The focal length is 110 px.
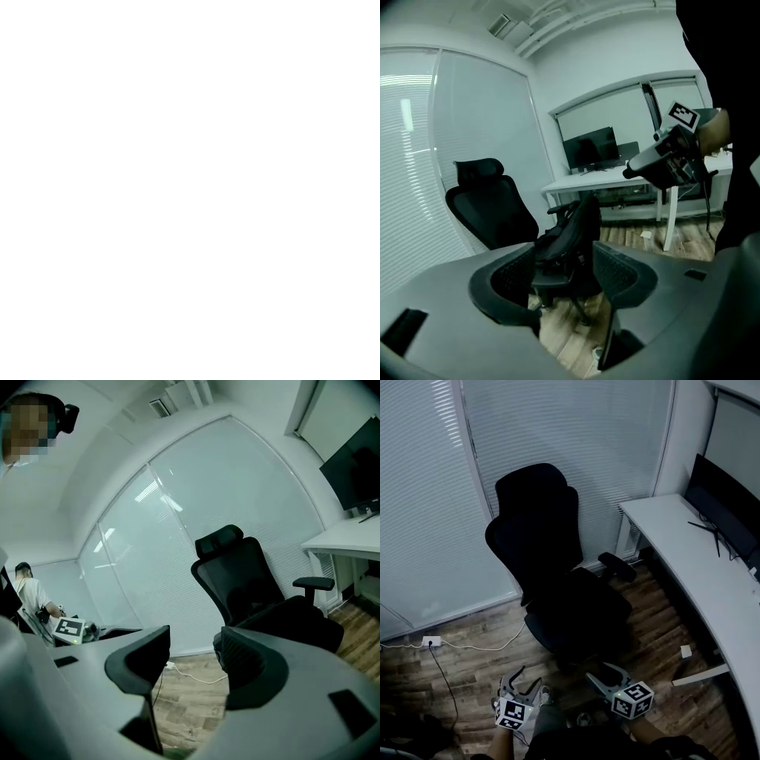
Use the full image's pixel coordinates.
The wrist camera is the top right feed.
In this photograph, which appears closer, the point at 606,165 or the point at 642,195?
the point at 606,165

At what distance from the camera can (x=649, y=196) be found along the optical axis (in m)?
1.846

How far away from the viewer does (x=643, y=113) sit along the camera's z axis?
3.932 feet

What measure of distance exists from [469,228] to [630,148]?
64.14 inches

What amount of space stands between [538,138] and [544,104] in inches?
28.19

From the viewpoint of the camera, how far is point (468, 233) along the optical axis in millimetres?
616

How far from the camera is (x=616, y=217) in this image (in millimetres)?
1725

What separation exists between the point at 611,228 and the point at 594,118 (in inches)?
64.84

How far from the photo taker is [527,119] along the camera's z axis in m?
1.237

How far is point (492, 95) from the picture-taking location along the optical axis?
809mm

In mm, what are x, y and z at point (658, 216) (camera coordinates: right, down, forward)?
(1229, 366, 1323)

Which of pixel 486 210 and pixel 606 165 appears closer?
pixel 486 210

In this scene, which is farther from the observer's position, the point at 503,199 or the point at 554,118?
the point at 554,118

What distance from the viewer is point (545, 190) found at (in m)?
1.264

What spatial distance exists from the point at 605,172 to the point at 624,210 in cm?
93.4

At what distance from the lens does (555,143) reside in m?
1.685

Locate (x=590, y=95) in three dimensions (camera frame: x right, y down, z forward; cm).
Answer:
(32.0, -137.3, 133.6)

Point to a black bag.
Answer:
(576, 226)
